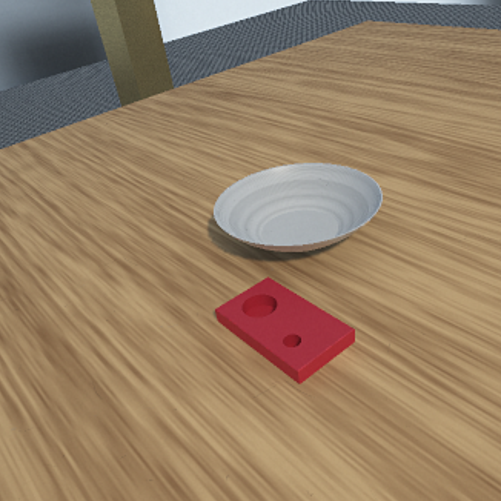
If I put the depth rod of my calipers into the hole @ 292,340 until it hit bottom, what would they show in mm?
7 mm.
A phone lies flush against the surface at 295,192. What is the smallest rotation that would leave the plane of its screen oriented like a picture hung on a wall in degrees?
54 deg.
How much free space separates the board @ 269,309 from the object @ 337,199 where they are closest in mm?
17 mm.
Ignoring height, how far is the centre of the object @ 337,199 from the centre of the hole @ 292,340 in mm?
117 mm.
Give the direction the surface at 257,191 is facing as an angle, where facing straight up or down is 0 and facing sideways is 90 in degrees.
41 deg.
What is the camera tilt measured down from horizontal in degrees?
33 deg.
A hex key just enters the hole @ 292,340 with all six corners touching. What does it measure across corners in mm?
10 mm.
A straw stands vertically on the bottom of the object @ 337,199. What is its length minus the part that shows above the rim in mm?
24 mm.
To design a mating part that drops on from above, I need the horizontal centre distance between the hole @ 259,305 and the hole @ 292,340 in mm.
35 mm.
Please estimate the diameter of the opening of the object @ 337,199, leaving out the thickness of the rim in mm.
112 mm.
